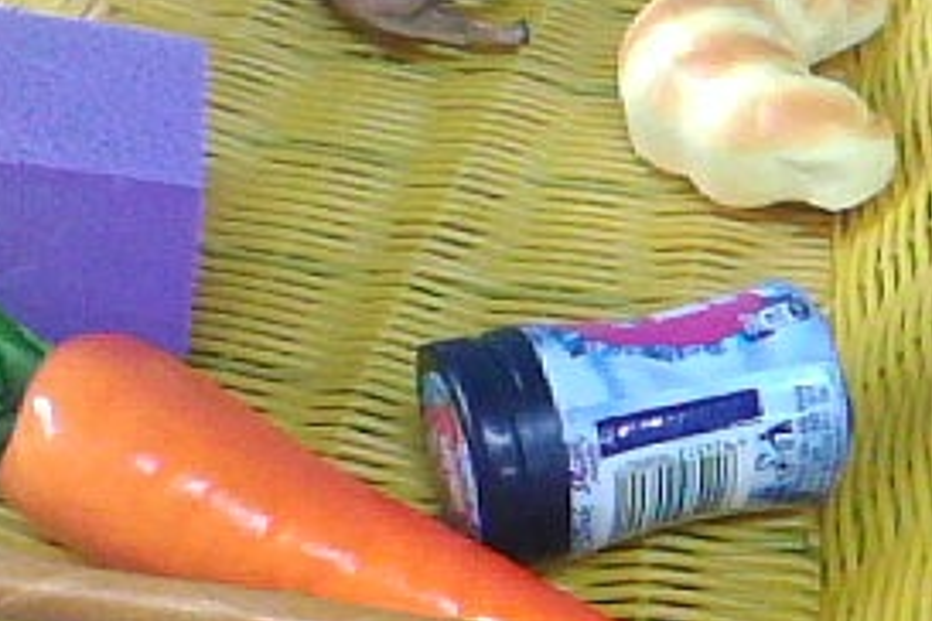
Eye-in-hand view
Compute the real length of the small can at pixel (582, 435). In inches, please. 3.3 inches.
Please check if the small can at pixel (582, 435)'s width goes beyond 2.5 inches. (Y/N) N
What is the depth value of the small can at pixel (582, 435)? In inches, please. I'd estimate 12.7 inches.
